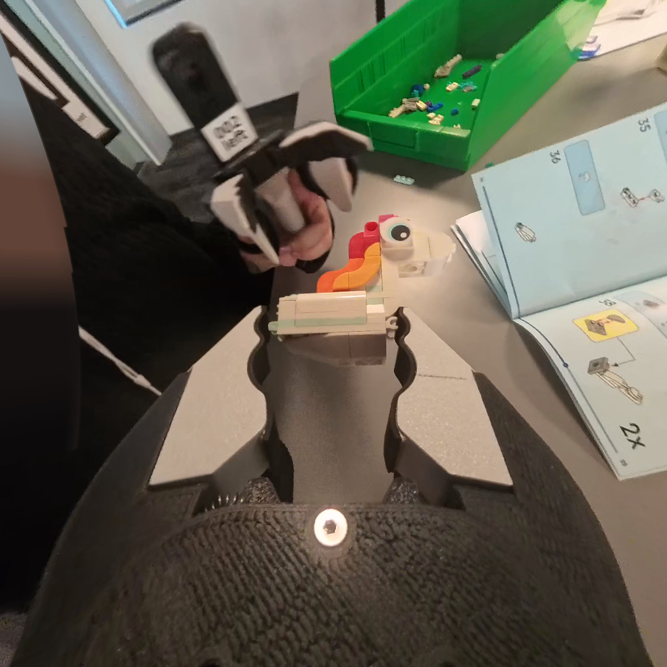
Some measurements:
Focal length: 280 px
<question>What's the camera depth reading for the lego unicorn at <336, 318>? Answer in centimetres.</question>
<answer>12.4 centimeters</answer>
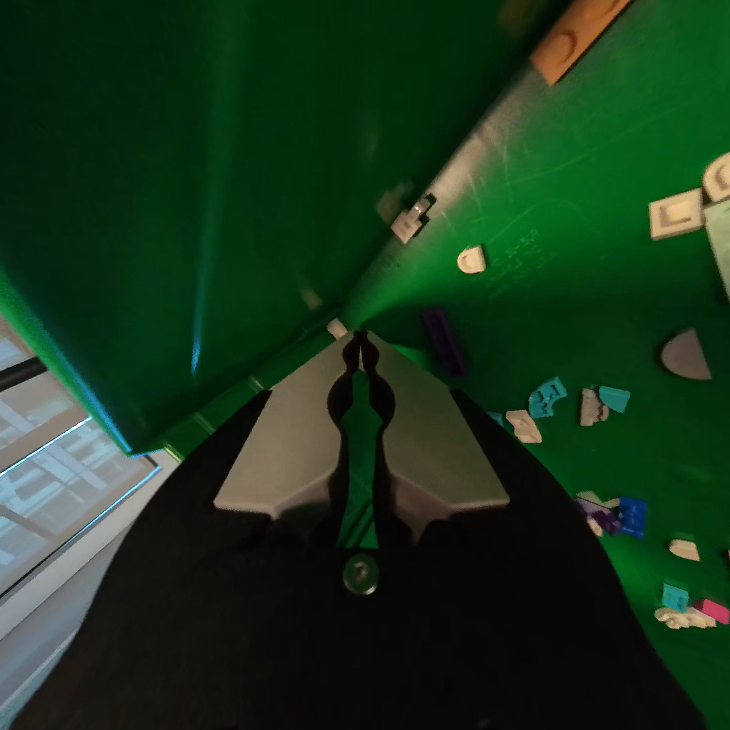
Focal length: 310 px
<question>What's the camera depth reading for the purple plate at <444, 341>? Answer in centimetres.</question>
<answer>12.5 centimeters</answer>
